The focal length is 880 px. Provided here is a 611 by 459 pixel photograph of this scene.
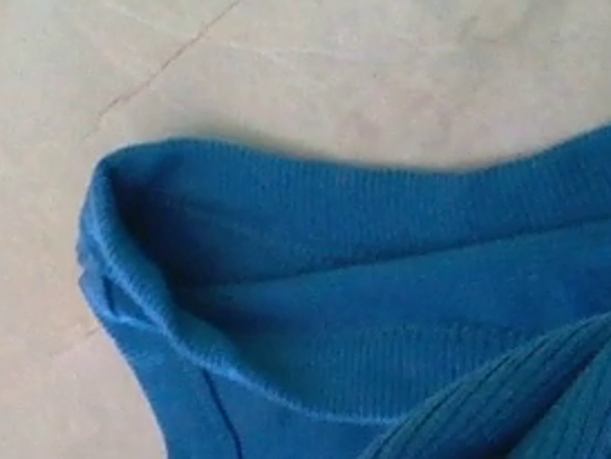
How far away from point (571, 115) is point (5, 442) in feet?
0.698

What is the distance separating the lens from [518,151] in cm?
17.2

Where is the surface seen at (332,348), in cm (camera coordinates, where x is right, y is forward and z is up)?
(0.6, 19.3, -2.6)

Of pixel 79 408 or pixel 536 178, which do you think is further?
pixel 79 408

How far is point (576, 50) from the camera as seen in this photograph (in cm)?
16.2

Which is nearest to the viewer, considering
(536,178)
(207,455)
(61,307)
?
(536,178)

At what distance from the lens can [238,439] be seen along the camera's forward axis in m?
0.216

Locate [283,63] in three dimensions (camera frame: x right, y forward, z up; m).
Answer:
(-0.004, 0.192, 0.034)

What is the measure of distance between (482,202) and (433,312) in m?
0.025

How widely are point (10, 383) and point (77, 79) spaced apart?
10.7 centimetres

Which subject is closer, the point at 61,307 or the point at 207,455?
the point at 207,455

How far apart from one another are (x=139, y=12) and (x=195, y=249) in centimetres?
5.5

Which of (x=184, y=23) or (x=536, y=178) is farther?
(x=184, y=23)

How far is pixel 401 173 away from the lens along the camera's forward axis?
184 millimetres

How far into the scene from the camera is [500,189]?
0.571ft

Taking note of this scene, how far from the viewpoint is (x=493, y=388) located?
8.7cm

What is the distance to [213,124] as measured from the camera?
0.207 m

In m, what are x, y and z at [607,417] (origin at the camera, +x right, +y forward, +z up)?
(0.031, 0.087, -0.019)

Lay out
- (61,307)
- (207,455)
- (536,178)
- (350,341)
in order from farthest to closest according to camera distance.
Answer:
(61,307), (207,455), (350,341), (536,178)

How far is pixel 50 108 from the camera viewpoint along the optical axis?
9.06 inches

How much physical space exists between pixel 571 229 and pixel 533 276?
0.011m

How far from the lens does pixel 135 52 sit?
8.32 inches

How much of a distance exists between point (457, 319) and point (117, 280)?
0.083 meters
